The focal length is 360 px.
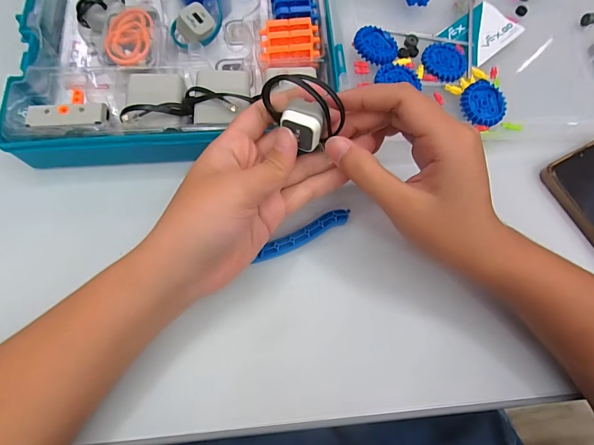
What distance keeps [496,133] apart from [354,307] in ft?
0.63

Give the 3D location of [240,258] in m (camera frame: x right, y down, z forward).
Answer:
(-0.036, 0.023, 0.228)

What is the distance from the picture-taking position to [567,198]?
0.949ft

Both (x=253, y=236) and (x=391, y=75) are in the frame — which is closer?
(x=253, y=236)

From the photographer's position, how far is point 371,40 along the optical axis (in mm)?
309

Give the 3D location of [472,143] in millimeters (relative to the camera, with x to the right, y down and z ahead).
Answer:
(95, -42, 191)

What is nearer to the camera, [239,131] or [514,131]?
[239,131]

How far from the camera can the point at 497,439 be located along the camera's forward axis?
35.5 centimetres

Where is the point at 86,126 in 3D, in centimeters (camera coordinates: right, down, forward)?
(-15.4, -7.0, 26.0)

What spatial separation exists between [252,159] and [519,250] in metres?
0.17

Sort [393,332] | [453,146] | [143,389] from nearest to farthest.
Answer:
[453,146], [143,389], [393,332]

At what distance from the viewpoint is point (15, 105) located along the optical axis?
0.854 feet

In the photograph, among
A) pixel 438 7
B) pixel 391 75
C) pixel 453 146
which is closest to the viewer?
pixel 453 146

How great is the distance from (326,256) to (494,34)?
26.6cm

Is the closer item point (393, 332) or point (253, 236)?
point (253, 236)

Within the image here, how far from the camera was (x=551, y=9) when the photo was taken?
1.166 ft

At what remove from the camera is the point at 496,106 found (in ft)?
0.99

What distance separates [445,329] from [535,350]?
0.06m

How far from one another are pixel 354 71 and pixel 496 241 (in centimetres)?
18.4

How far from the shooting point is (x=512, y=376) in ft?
0.83

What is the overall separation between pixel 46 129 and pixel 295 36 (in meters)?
0.21

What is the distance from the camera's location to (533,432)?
78.3cm

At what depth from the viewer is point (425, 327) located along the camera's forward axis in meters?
0.27
